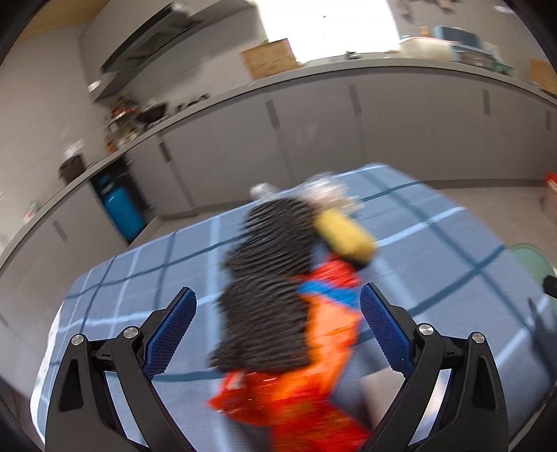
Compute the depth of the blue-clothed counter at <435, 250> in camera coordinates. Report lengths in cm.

roughly 21.7 cm

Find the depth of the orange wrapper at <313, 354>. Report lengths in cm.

roughly 14.2 cm

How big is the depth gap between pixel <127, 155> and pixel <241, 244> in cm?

roughly 112.6 cm

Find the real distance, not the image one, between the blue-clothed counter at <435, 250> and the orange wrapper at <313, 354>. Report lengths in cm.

roughly 20.1 cm

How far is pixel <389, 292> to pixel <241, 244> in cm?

roughly 18.9 cm

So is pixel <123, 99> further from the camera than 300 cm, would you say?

no

